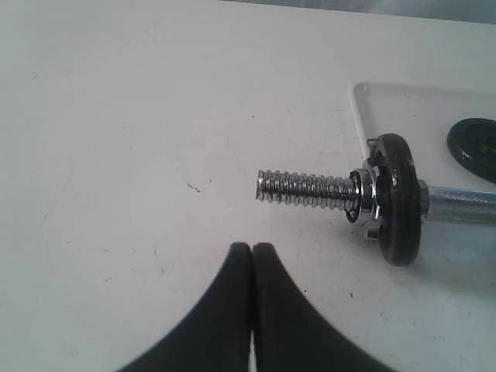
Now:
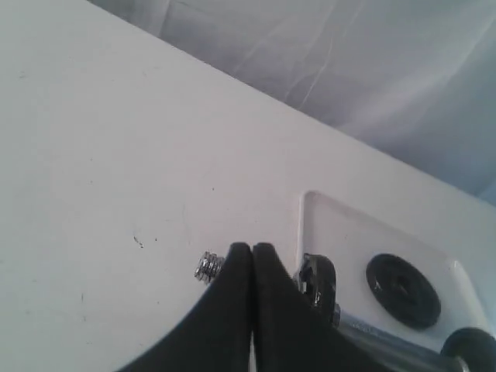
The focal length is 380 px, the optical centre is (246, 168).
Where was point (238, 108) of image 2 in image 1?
[254, 30]
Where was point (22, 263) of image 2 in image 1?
[88, 239]
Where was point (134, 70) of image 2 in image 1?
[137, 31]
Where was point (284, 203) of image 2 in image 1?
[332, 105]
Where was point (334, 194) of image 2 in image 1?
[386, 79]
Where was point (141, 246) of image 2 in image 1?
[196, 191]
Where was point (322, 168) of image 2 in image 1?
[365, 57]
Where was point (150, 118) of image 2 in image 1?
[167, 70]
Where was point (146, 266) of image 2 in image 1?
[206, 207]
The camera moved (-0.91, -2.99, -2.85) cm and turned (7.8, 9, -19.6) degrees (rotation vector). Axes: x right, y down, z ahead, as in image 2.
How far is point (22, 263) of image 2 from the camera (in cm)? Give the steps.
Same point in image 1: (88, 239)
Lens distortion: small
Without the rotation = (88, 239) rotated by (-7.8, -9, 19.6) degrees = (-18, 226)
Parallax in x = -18 - 22 = -40 px
Pixels from centre = -18 - 246 = -264 px
Depth = (focal length * move right - pixels from centre * move ahead) / parallax = (380 * (-0.91) - (-264) * (-2.85)) / (-40) = (-345.8 - 752.4) / (-40) = -1098.2 / (-40) = 27.5 cm
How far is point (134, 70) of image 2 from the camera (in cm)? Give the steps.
Same point in image 1: (137, 31)
Lens distortion: small
Without the rotation = (137, 31) rotated by (-7.8, -9, 19.6) degrees = (122, 43)
Parallax in y = 43 - 70 = -27 px
Pixels from centre = 43 - 168 = -125 px
Depth = (focal length * move down - pixels from centre * move ahead) / parallax = (380 * (-2.99) - (-125) * (-2.85)) / (-27) = (-1136.2 - 356.25) / (-27) = -1492.45 / (-27) = 55.3 cm
